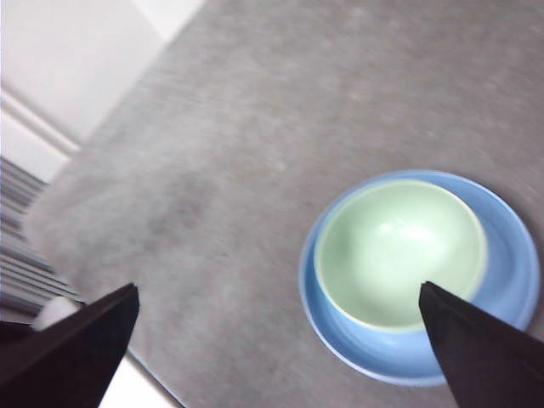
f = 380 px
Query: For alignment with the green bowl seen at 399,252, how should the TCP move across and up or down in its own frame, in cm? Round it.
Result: right by 12cm / down by 11cm
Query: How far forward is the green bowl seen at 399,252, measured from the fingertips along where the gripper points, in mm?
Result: 229mm
